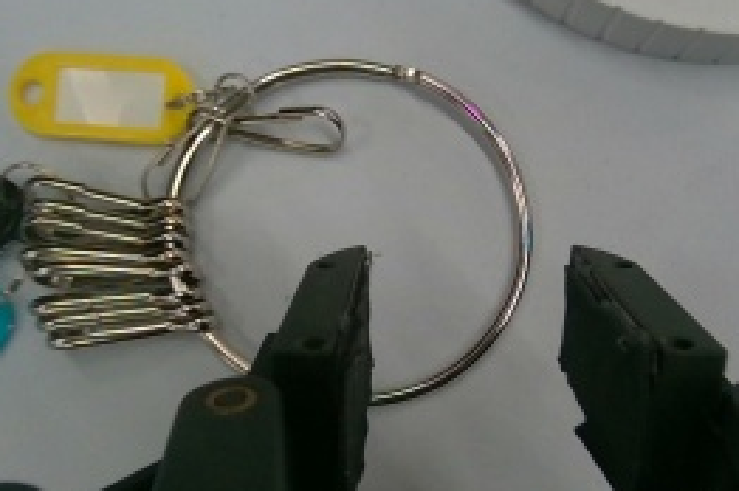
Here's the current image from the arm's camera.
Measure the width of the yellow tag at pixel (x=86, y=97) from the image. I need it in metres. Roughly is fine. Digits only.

0.02

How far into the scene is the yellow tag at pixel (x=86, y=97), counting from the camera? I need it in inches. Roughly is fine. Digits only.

6

